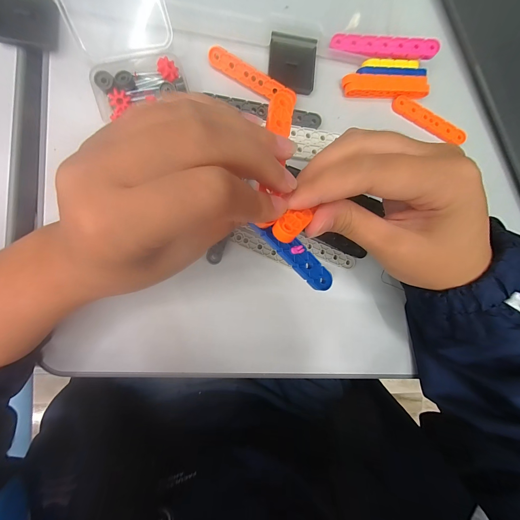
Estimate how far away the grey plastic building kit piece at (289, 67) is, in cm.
20.3
